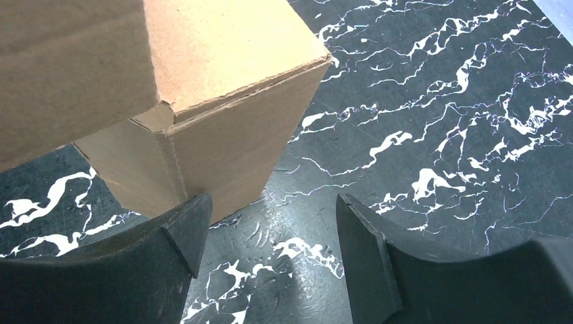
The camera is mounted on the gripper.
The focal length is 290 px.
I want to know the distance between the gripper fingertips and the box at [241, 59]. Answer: about 7.6cm
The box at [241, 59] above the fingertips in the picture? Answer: yes
